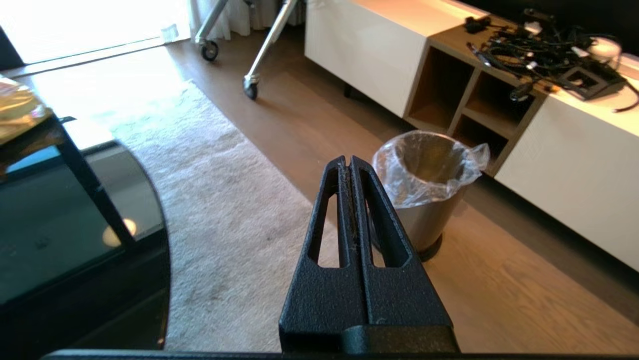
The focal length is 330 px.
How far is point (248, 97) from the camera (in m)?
1.440
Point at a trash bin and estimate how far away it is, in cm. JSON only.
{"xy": [427, 166], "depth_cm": 86.9}
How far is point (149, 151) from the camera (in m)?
1.160
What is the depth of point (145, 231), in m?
0.407
